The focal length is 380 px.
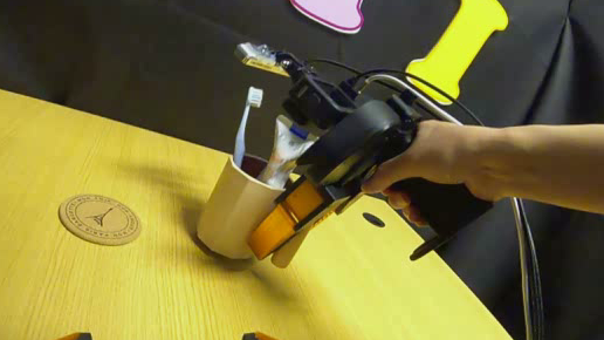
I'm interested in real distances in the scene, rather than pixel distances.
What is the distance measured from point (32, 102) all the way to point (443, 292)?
2.648 feet

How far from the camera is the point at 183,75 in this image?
581 mm

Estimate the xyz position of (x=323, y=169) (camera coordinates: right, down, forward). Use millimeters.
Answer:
(17, -1, 294)

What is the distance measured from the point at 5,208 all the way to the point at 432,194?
384mm

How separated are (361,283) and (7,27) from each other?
2.281ft

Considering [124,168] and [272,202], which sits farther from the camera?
[124,168]

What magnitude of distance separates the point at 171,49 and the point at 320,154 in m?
0.390

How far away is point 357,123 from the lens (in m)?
0.284

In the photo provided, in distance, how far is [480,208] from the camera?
272 millimetres

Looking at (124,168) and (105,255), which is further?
(124,168)

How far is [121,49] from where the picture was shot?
51.6cm

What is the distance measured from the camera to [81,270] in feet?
0.864

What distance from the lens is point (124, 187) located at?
42.4 centimetres

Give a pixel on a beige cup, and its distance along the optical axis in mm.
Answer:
(233, 212), 366 mm

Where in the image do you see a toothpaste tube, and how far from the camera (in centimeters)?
[286,149], 36.4 centimeters

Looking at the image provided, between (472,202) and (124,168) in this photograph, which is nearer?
(472,202)

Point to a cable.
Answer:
(528, 294)

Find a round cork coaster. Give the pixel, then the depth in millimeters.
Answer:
(100, 219), 337 millimeters

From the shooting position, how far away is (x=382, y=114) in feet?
0.941

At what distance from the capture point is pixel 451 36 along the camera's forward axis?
2.285ft

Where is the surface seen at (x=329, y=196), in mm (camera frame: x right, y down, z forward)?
(23, 24, 310)

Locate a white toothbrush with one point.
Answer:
[247, 124]
